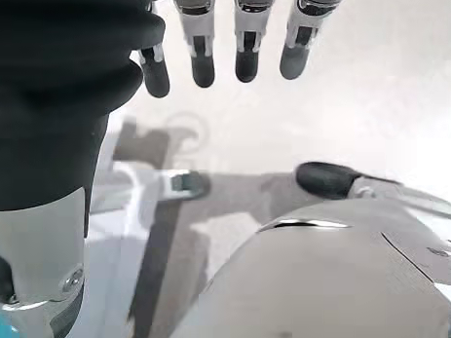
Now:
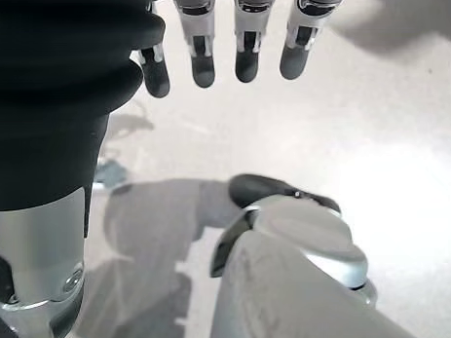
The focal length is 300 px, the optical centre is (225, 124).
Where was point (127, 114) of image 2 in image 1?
[195, 128]
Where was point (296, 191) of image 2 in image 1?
[361, 175]
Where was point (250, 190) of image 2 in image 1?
[316, 178]
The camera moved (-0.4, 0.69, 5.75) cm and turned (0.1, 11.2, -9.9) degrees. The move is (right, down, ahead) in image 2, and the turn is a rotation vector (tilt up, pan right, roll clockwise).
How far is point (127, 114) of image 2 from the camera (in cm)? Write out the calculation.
In image 1: (195, 128)
Lens distortion: small
With the camera's turn undone = (195, 128) rotated by (-0.1, -11.2, 9.9) degrees = (134, 118)
Disparity in x = 134 − 127 = 7 px, too small to triangulate
Estimated depth ≈ 54.8 cm
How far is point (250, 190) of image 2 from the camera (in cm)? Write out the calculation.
In image 1: (316, 178)
Lens distortion: small
With the camera's turn undone = (316, 178) rotated by (-0.1, -11.2, 9.9) degrees = (245, 186)
Disparity in x = 245 − 250 = -5 px, too small to triangulate
Estimated depth ≈ 51.6 cm
